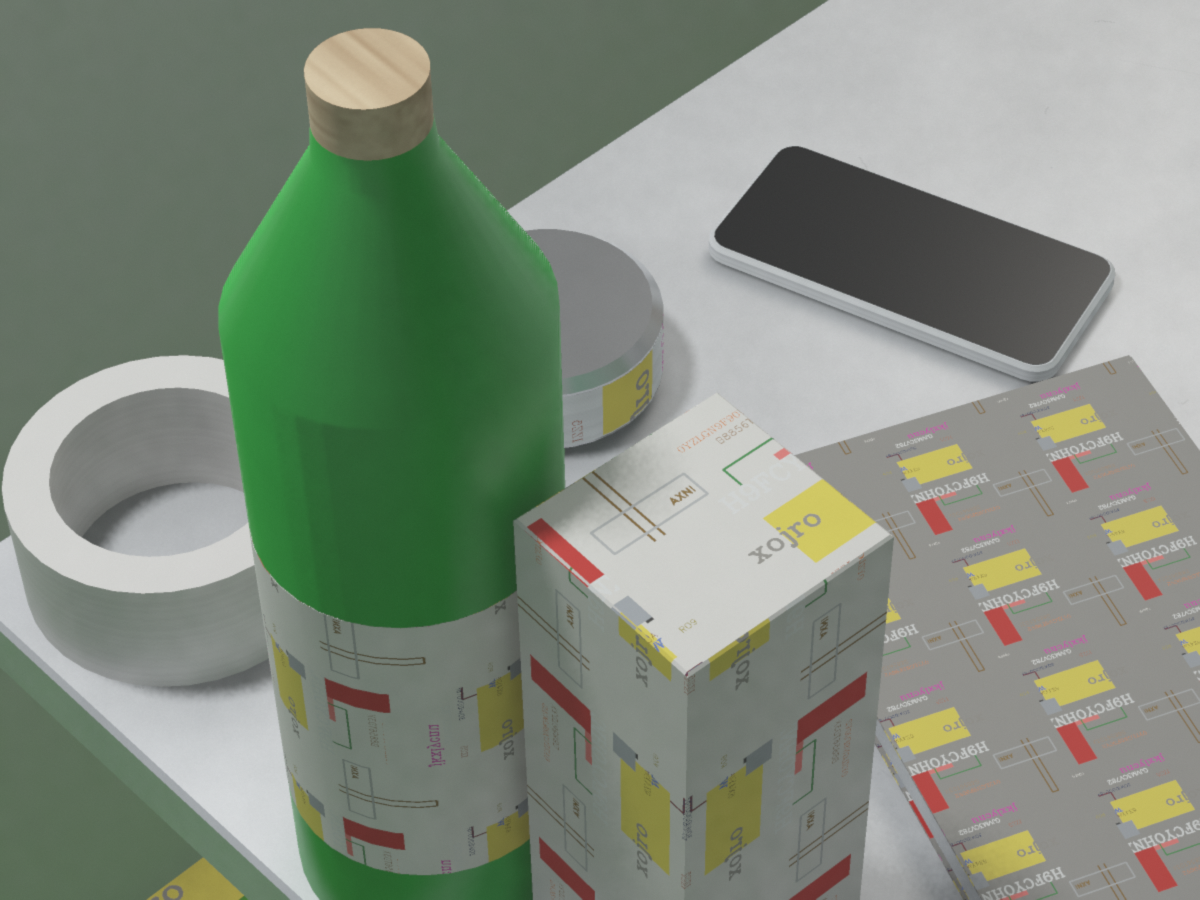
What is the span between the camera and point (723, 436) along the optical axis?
768 mm

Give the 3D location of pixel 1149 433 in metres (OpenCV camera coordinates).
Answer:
(0.192, -0.006, 1.009)

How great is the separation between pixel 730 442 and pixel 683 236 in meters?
0.345

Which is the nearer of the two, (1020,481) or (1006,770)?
(1006,770)

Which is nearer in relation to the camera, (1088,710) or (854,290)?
(1088,710)

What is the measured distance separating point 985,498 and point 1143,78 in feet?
0.835

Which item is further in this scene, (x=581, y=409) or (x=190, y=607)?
(x=581, y=409)

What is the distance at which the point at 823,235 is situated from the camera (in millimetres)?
1089

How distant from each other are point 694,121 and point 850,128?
0.203 feet

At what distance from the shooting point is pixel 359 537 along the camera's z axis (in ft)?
2.447

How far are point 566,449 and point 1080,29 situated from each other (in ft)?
1.024

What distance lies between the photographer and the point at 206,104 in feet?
4.822

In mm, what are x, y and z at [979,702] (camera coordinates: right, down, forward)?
(122, 81, 929)

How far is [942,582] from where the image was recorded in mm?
964

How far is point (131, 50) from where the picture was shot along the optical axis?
1409 millimetres

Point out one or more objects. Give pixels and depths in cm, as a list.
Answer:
- bottle (394, 483): 73.0 cm

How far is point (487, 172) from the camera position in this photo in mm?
1676

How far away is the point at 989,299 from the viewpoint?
41.90 inches
